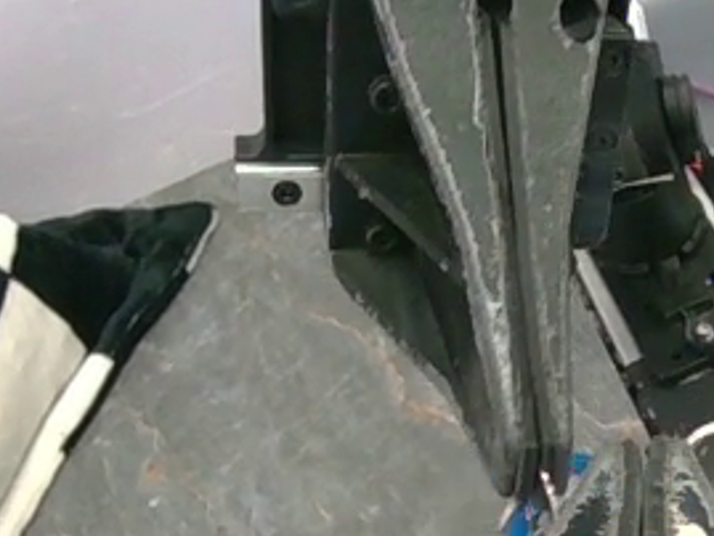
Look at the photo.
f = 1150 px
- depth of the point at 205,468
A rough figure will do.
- The depth is 684 millimeters.
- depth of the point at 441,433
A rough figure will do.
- The depth is 628 millimeters.
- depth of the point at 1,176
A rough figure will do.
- The depth is 915 millimeters.
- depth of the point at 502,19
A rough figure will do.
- The depth is 195 millimeters.
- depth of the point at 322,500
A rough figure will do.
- The depth is 631 millimeters.
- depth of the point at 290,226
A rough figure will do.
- The depth is 802 millimeters.
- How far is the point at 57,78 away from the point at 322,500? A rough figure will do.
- About 395 millimeters.
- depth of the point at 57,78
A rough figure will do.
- Its depth is about 874 millimeters.
